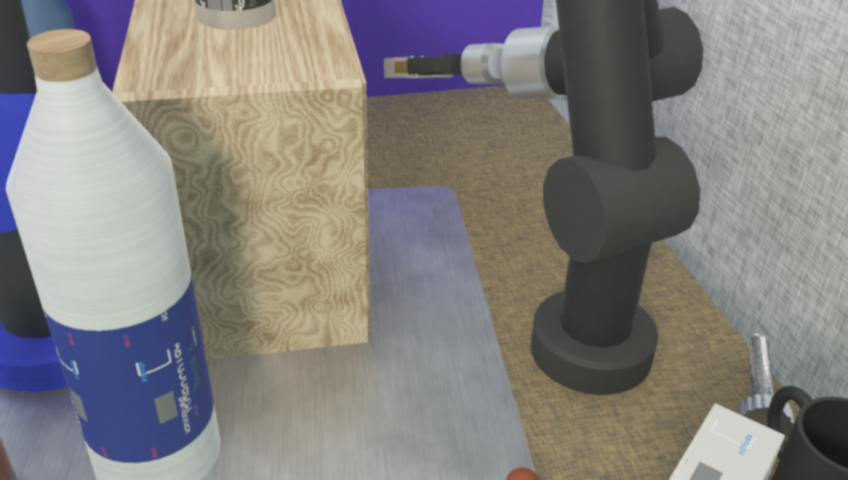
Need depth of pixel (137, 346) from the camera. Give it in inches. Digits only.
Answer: 19.5
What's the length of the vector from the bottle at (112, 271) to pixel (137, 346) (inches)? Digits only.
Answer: 2.2
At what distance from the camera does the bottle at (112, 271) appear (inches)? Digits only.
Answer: 18.1
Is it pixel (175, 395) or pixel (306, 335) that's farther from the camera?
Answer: pixel (306, 335)
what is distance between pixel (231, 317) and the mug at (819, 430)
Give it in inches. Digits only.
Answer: 17.0
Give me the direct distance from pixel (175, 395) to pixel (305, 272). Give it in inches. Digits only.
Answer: 6.1
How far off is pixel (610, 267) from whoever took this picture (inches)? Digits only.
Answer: 24.1
